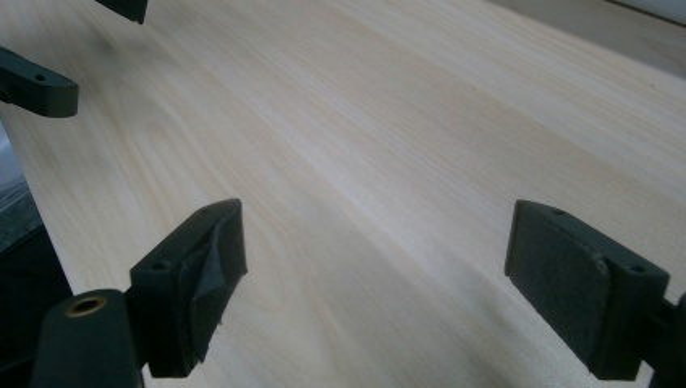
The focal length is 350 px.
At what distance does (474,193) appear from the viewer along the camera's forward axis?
138mm

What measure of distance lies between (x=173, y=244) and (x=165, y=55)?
184 mm

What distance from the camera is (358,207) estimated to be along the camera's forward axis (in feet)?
0.471

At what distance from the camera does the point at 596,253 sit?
67mm

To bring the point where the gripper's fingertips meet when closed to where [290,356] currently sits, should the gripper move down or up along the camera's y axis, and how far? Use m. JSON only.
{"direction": "down", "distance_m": 0.050}

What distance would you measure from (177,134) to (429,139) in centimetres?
12.5

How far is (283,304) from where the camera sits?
130 millimetres

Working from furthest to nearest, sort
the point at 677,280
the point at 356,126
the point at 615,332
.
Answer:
the point at 356,126
the point at 677,280
the point at 615,332

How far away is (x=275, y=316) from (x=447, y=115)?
0.111 metres

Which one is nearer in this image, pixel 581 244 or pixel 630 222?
pixel 581 244

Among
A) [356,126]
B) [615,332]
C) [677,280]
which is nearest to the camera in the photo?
[615,332]

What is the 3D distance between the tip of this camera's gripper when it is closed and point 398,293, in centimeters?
3.4

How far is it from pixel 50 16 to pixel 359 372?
1.035 feet

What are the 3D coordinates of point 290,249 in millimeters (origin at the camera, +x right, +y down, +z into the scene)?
(-21, 22, 140)

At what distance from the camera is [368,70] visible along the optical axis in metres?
0.178

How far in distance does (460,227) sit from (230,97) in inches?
5.20

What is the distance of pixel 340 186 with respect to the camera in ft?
0.490

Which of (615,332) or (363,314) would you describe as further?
(363,314)

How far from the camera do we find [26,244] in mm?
327

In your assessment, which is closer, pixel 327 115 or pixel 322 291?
pixel 322 291

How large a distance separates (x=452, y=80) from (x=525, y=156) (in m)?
0.051

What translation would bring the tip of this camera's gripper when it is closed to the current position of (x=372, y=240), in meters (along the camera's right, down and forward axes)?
(0.003, 0.011, 0.024)

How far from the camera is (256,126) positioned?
173mm

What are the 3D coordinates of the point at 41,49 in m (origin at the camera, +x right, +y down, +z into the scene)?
(-0.202, -0.097, 0.235)

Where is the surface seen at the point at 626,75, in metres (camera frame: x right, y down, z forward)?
(0.124, -0.052, 0.152)

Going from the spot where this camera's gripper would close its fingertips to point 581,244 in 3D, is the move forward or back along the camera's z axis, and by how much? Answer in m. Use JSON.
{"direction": "back", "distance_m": 0.042}

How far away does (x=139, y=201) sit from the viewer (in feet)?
0.534
